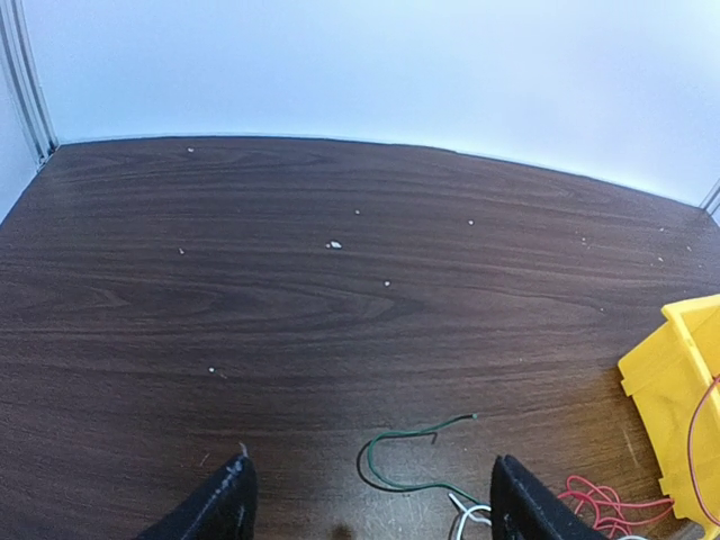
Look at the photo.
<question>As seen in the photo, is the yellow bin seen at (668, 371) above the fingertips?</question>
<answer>Yes.</answer>
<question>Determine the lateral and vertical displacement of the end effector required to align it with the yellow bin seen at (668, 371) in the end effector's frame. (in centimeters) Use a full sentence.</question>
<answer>The alignment correction needed for the yellow bin seen at (668, 371) in the gripper's frame is 22.5 cm right and 6.7 cm down.</answer>
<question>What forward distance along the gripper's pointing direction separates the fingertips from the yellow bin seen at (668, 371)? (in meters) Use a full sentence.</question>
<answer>The approach-axis offset between the TCP and the yellow bin seen at (668, 371) is 0.112 m.</answer>
